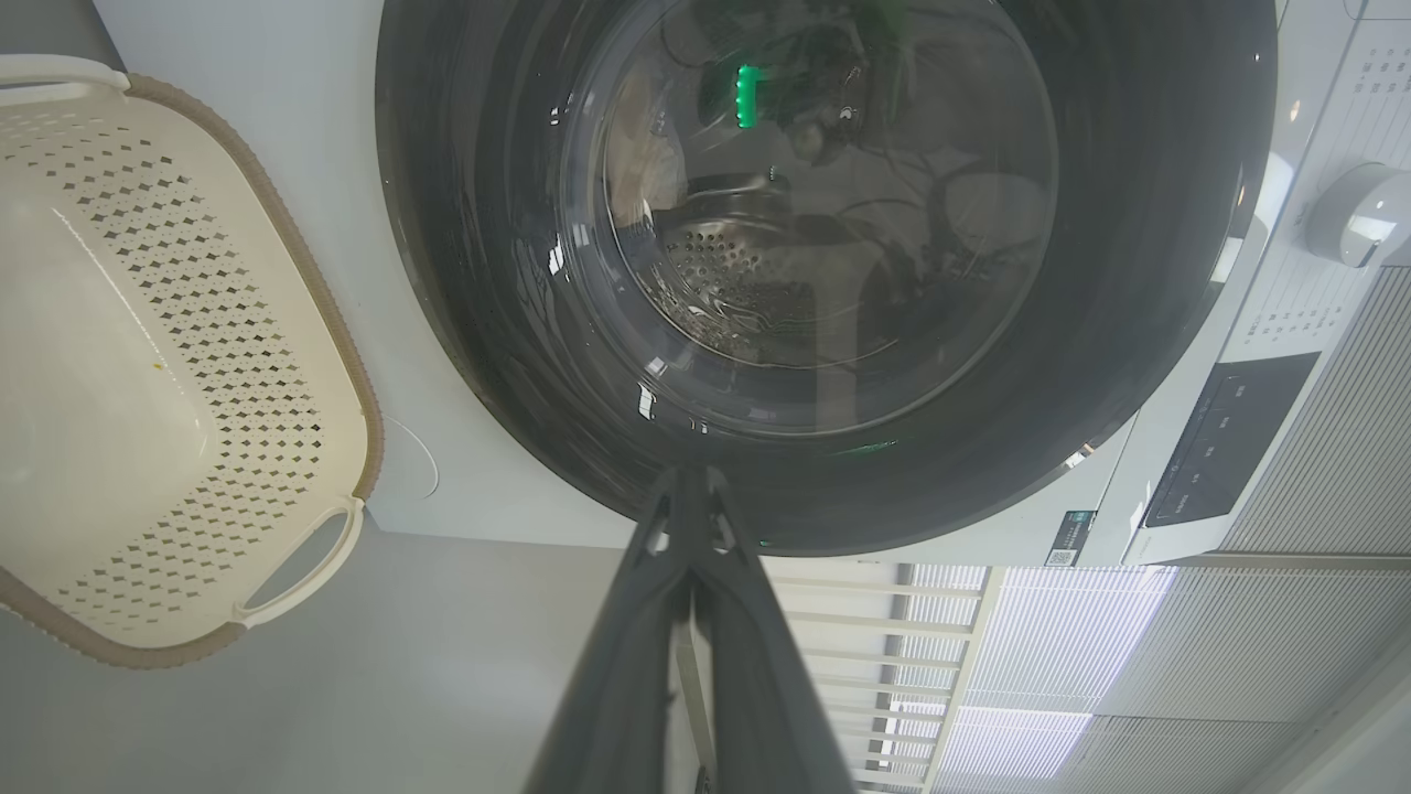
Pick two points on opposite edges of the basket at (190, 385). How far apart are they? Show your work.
Actual span ≈ 30.8 cm
Endpoints: (190, 98), (190, 660)
Span in the image = 660 − 98 = 562 px
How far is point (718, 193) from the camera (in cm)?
32.3
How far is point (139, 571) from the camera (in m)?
0.33
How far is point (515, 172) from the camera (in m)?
0.31
